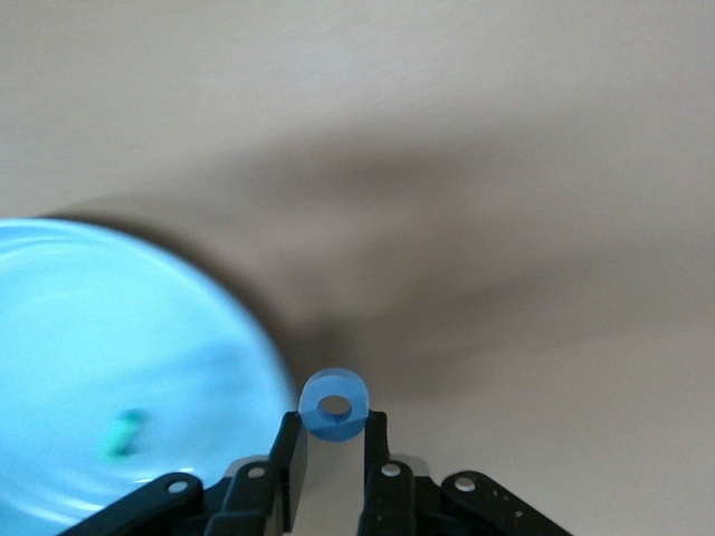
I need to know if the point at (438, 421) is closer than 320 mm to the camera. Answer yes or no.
Yes
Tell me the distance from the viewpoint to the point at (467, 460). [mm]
235
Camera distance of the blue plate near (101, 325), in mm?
200
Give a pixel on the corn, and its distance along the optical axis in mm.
Not visible
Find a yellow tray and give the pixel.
No yellow tray in view
